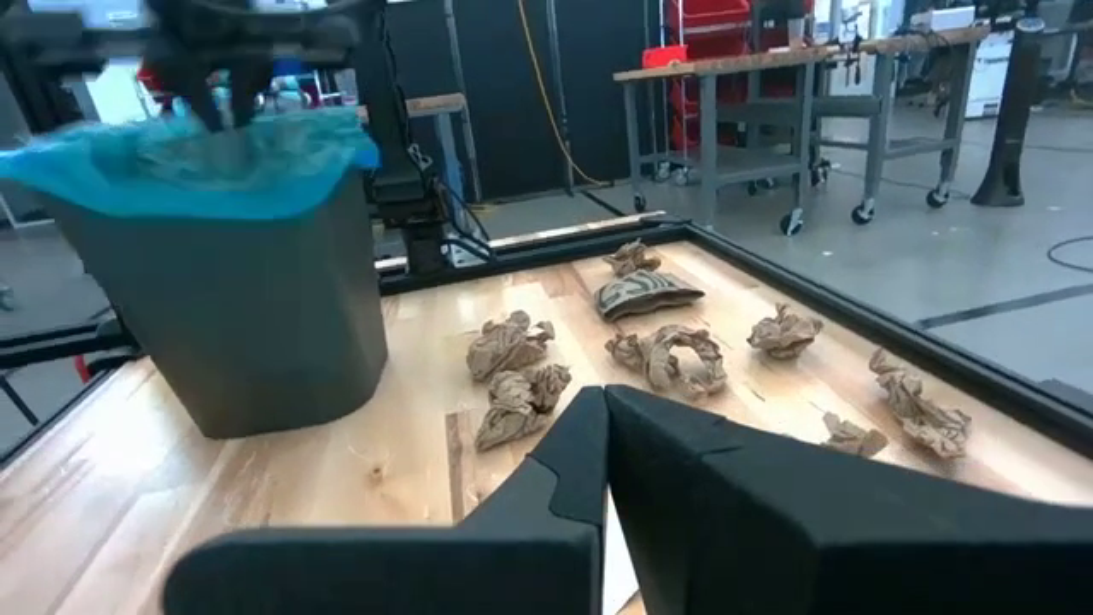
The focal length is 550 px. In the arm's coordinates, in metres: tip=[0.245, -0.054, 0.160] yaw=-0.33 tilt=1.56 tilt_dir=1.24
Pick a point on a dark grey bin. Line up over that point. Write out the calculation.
Dark grey bin: at (245, 296)
Spot straight below the gripper: below the image
Offset right in the image ≈ -0.220 m
Offset up in the image ≈ 0.249 m
Image right, in the arm's axes = (cos(yaw), sin(yaw)) = (cos(-0.33), sin(-0.33)) = (0.946, -0.324)
Image up, in the arm's axes = (-sin(yaw), cos(yaw)) = (0.324, 0.946)
Move = offset right * image right + offset up * image up = -0.220 * (0.946, -0.324) + 0.249 * (0.324, 0.946) = (-0.127, 0.307) m
Target = tip + move = (0.245, -0.054) + (-0.127, 0.307) = (0.118, 0.253) m
Length of the move = sqrt((-0.127)^2 + 0.307^2) = 0.332 m
Lined up before the move (within 0.02 m)? 0.332 >= 0.02, so no
